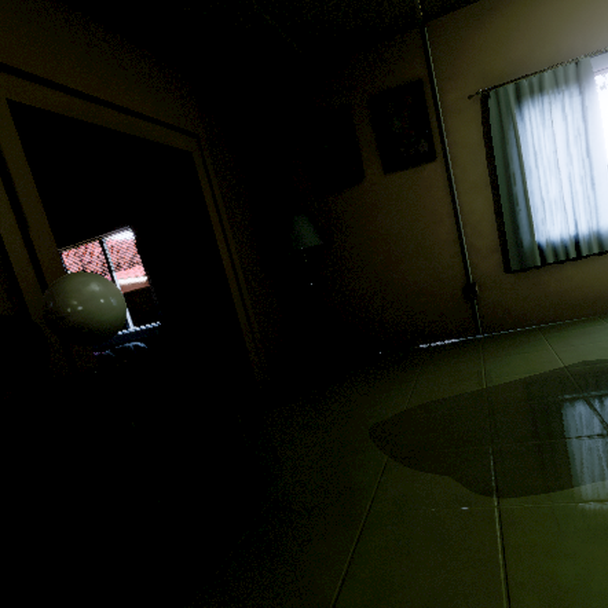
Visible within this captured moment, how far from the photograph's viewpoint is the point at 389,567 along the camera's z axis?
1.34 meters

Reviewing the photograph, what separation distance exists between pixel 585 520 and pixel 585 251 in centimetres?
308

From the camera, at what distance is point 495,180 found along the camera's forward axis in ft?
13.0

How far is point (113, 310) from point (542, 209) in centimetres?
357

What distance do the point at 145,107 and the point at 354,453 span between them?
107 inches

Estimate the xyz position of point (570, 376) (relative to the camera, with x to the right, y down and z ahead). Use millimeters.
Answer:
(1640, 449, 2560)

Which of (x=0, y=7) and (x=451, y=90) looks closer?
(x=0, y=7)

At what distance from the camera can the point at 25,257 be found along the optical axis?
2.16 metres

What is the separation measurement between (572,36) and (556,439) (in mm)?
3417

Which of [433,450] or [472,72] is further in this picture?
[472,72]

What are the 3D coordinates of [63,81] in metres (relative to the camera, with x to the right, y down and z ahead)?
(-1.30, -1.20, 2.65)

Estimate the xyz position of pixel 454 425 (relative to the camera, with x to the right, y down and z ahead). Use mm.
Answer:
(829, 670, 2290)

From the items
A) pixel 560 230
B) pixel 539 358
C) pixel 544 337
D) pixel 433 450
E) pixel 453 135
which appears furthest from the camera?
pixel 453 135

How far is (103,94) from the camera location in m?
2.92

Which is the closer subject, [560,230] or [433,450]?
[433,450]

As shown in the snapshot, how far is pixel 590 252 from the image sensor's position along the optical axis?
12.2 feet

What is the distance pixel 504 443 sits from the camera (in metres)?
1.95

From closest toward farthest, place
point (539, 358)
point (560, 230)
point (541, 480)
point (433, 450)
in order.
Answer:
point (541, 480), point (433, 450), point (539, 358), point (560, 230)

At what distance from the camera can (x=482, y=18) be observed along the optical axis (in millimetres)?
3851

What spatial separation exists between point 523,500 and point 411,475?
504 millimetres

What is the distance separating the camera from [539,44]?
3.72 meters

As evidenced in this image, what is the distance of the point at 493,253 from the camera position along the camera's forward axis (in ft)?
13.3

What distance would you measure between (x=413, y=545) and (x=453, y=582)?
8.8 inches
